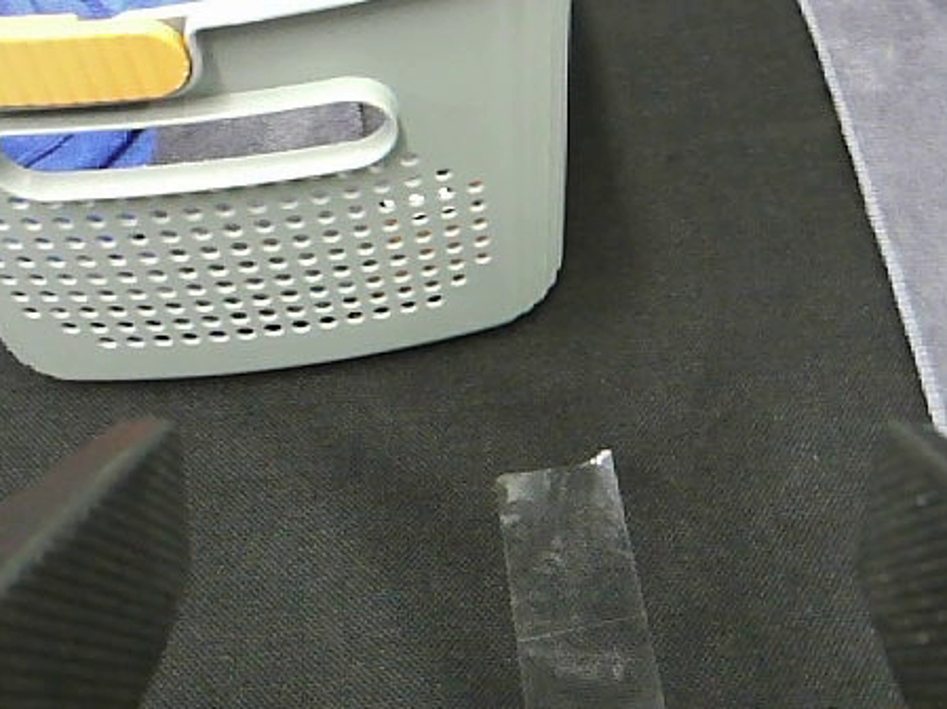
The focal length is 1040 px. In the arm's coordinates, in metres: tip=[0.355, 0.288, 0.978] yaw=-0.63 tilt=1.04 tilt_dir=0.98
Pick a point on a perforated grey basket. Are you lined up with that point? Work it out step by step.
Perforated grey basket: pixel (414, 233)
Where the gripper would land if lowered straight down: below the image
Offset right in the image ≈ -0.046 m
Offset up in the image ≈ 0.170 m
Image right, in the arm's axes = (cos(yaw), sin(yaw)) = (cos(-0.63), sin(-0.63)) = (0.808, -0.589)
Image up, in the arm's axes = (-sin(yaw), cos(yaw)) = (0.589, 0.808)
Move = offset right × image right + offset up × image up = -0.046 × (0.808, -0.589) + 0.170 × (0.589, 0.808) = (0.063, 0.164) m
Goal = tip + move = (0.355, 0.288) + (0.063, 0.164) = (0.418, 0.452) m
Length of the move = √(0.063² + 0.164²) = 0.176 m
Lined up (within 0.02 m)? 0.176 ≥ 0.02, so no
